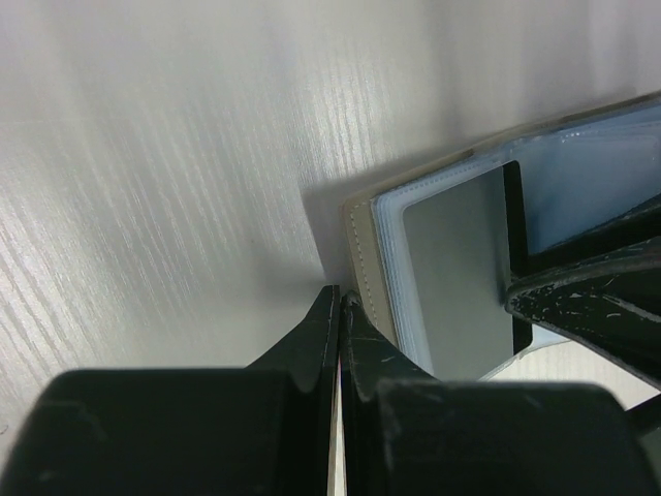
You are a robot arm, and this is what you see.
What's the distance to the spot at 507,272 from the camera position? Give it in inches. 6.5
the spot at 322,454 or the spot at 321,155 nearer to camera spot at 322,454
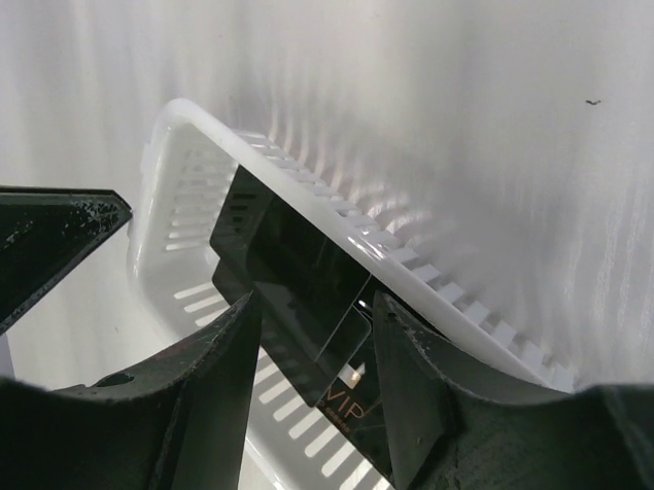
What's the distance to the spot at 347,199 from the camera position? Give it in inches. 6.3
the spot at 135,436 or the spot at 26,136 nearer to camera spot at 135,436
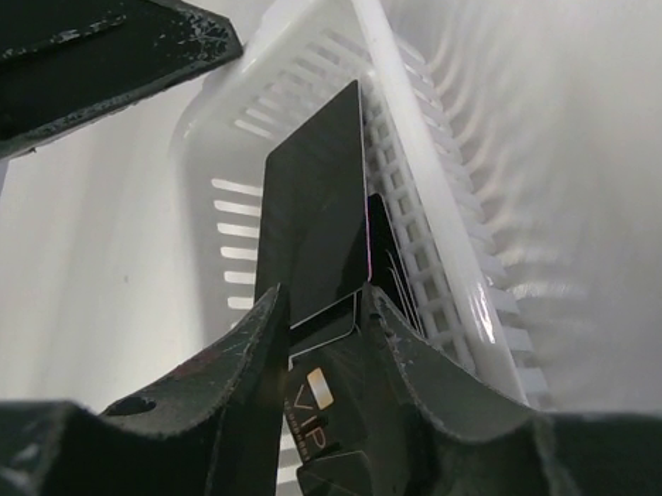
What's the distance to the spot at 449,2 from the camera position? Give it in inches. 6.8
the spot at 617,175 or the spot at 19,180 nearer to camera spot at 617,175
